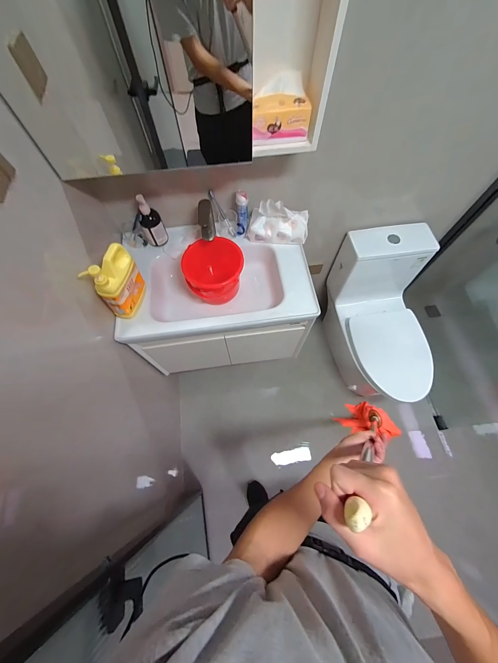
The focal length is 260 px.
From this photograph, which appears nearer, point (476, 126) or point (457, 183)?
point (476, 126)

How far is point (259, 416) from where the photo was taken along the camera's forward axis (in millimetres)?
1638

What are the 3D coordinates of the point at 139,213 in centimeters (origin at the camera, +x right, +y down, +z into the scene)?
(-37.1, -40.0, 87.1)

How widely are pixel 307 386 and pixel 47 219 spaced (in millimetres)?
1466

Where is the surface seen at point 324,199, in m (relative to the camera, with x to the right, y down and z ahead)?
(0.383, -0.672, 1.309)

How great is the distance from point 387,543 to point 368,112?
57.03 inches

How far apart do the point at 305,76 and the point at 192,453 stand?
1.679 m

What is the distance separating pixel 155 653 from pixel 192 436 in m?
1.394

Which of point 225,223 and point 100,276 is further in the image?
point 225,223

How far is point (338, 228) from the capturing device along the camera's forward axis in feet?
4.395

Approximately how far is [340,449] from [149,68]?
5.537 ft

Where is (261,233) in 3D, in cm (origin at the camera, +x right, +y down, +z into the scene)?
(4.8, -37.0, 96.4)

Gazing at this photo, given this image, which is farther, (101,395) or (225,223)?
(225,223)

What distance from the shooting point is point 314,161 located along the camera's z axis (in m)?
1.229

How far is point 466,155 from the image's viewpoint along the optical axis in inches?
38.14

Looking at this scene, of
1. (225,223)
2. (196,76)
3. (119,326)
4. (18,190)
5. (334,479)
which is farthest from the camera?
(196,76)

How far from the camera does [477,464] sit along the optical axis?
1.552 m

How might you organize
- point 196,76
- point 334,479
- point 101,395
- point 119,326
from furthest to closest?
1. point 196,76
2. point 119,326
3. point 101,395
4. point 334,479

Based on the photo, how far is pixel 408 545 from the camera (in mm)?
230

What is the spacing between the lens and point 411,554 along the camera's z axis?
0.756 ft

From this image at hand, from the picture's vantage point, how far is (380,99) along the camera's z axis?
1.035 meters

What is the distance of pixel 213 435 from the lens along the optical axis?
61.64 inches

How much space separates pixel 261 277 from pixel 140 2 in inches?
46.18
